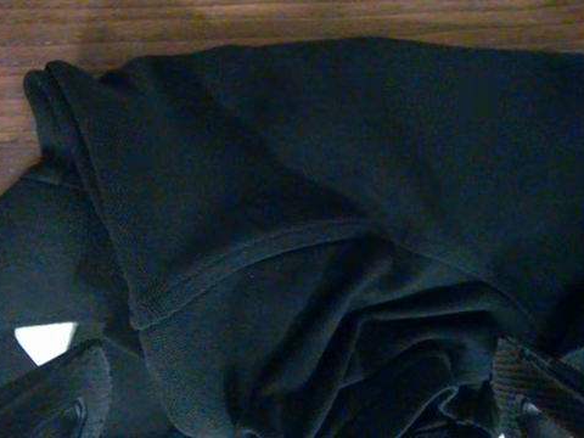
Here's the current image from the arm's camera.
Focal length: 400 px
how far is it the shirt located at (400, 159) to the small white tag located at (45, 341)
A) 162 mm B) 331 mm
A) 162 mm
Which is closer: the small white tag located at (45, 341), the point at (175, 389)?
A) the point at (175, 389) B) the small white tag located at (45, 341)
A) the point at (175, 389)
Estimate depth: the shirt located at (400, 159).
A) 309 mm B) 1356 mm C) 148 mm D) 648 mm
C) 148 mm
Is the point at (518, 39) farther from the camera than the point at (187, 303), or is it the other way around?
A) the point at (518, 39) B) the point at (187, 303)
A) the point at (518, 39)
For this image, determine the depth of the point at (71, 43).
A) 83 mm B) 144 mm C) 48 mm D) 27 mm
B) 144 mm
